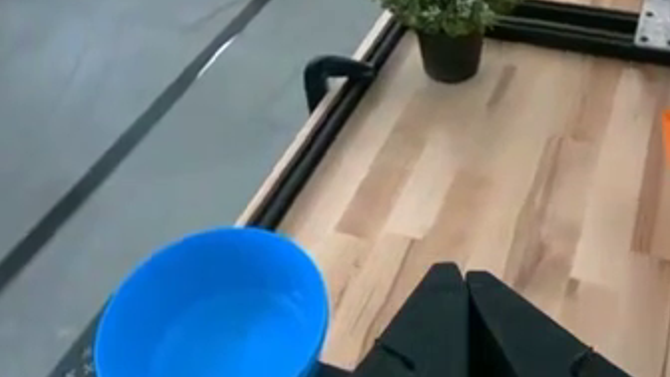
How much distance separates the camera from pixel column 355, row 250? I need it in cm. 60
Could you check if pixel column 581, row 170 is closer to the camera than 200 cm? Yep.
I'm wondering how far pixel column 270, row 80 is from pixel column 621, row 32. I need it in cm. 160
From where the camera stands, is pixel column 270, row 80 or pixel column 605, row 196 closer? pixel column 605, row 196
